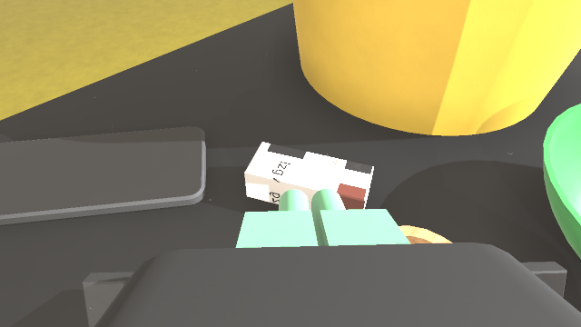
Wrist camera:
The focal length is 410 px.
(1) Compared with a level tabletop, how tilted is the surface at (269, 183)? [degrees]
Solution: Approx. 90°.
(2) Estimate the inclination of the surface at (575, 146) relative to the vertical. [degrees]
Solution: Approx. 32°.
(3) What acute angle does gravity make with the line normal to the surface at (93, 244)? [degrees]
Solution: Approx. 0°.
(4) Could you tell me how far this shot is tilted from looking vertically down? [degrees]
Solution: Approx. 46°.
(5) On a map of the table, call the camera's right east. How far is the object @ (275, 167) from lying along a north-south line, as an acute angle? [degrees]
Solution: Approx. 72°.
